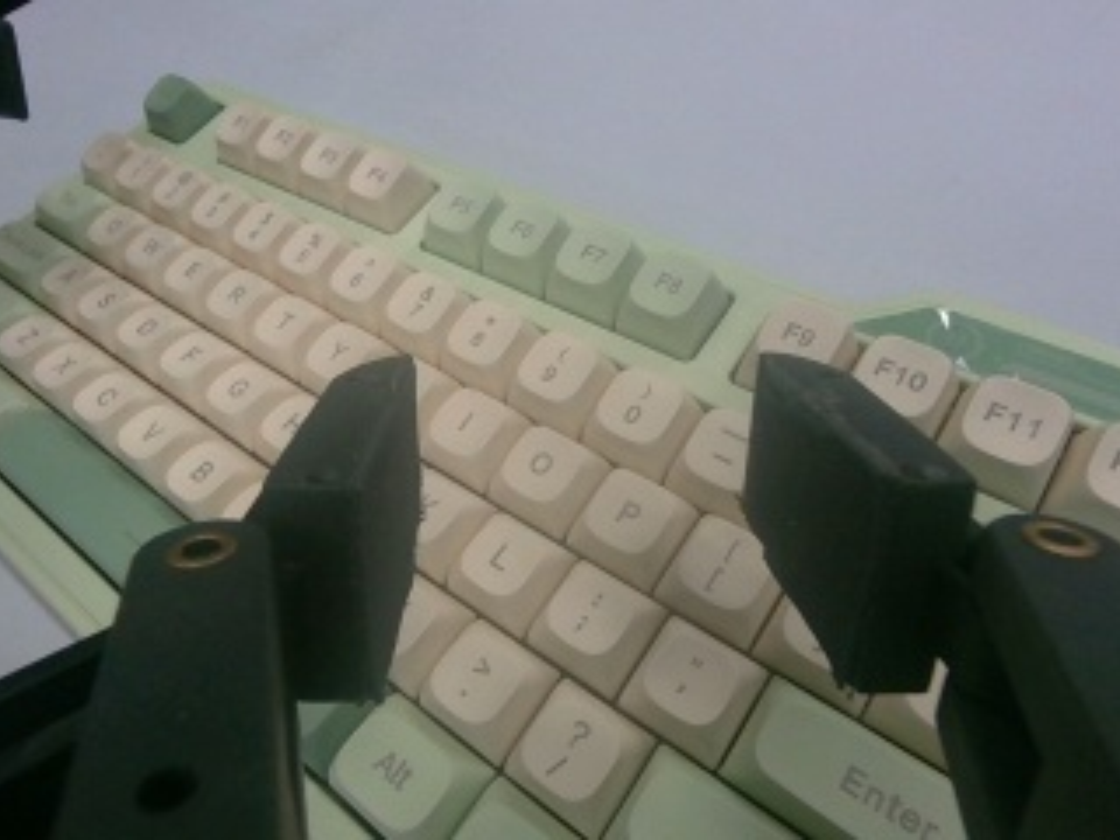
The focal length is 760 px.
Input: Give me the signed offset of the key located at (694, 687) from the camera along each of the axes x right, y down, z forward, in inches.
Output: (1.0, 1.6, 4.6)
